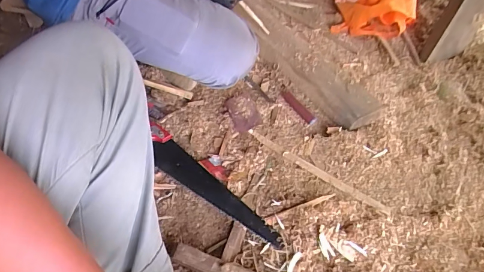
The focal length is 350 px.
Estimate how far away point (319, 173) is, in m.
0.788
